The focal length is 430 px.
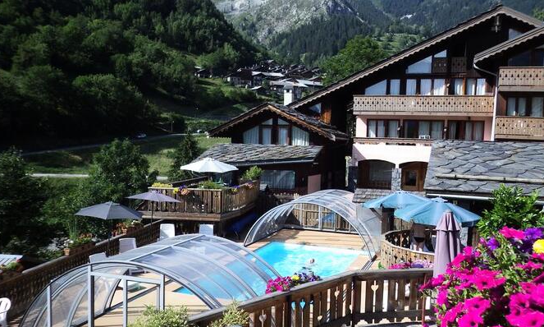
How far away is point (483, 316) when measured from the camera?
3560 mm

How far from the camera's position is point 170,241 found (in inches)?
402

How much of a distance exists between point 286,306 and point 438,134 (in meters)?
25.0

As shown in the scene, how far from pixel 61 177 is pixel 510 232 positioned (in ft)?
160

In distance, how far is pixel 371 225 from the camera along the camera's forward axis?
1890 centimetres

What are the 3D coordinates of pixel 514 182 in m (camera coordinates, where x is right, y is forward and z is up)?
(7.48, 13.00, -0.59)

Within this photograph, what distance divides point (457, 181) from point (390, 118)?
55.0 ft

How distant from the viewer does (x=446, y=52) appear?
28.9 m

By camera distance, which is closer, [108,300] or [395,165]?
[108,300]

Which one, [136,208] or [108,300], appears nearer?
[108,300]

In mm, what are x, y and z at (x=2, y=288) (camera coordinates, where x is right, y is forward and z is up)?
(-7360, 12145, -3431)

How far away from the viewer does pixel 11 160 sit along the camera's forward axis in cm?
1997

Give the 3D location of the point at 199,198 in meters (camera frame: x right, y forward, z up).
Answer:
(-3.52, 21.29, -1.71)

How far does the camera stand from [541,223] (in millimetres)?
7213

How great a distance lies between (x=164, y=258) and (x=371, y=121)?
24.1 metres

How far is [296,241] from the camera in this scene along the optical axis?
70.3ft

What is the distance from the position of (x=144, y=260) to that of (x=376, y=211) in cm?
1342

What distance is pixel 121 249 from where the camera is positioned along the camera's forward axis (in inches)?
649

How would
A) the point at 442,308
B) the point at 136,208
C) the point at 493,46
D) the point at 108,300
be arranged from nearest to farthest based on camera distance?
1. the point at 442,308
2. the point at 108,300
3. the point at 136,208
4. the point at 493,46

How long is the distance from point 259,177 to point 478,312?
22605 mm

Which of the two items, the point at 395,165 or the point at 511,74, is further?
the point at 395,165

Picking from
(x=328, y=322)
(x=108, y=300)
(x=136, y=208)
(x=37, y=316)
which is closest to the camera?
(x=328, y=322)

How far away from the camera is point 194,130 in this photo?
7689cm
